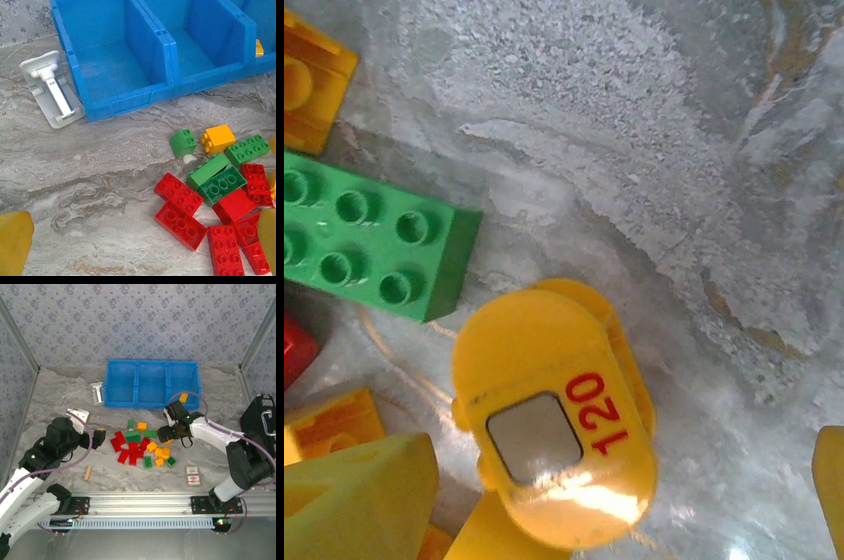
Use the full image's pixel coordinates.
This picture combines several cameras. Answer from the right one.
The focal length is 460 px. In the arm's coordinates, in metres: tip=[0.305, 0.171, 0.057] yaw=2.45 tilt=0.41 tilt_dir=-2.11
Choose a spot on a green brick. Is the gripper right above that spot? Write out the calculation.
Green brick: at (352, 239)
Spot straight below the gripper: (628, 434)
Offset right in the picture ≈ -0.071 m
Offset up in the picture ≈ 0.046 m
Picture right, in the arm's axes = (cos(yaw), sin(yaw)) = (cos(2.45), sin(2.45)) = (-0.770, 0.638)
Picture up, in the arm's axes = (-sin(yaw), cos(yaw)) = (-0.638, -0.770)
Move = offset right × picture right + offset up × picture up = -0.071 × (-0.770, 0.638) + 0.046 × (-0.638, -0.770) = (0.025, -0.081) m
Target = tip + move = (0.305, 0.171) + (0.025, -0.081) = (0.330, 0.090) m
Distance to move = √(0.025² + (-0.081)²) = 0.085 m
Lined up (within 0.02 m)? 0.085 ≥ 0.02, so no
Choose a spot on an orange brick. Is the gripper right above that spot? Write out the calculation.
Orange brick: at (286, 76)
Spot straight below the gripper: (628, 434)
Offset right in the picture ≈ -0.085 m
Offset up in the picture ≈ 0.088 m
Picture right, in the arm's axes = (cos(yaw), sin(yaw)) = (cos(2.45), sin(2.45)) = (-0.770, 0.638)
Picture up, in the arm's axes = (-sin(yaw), cos(yaw)) = (-0.638, -0.770)
Move = offset right × picture right + offset up × picture up = -0.085 × (-0.770, 0.638) + 0.088 × (-0.638, -0.770) = (0.009, -0.122) m
Target = tip + move = (0.305, 0.171) + (0.009, -0.122) = (0.314, 0.049) m
Distance to move = √(0.009² + (-0.122)²) = 0.122 m
Lined up (within 0.02 m)? 0.122 ≥ 0.02, so no
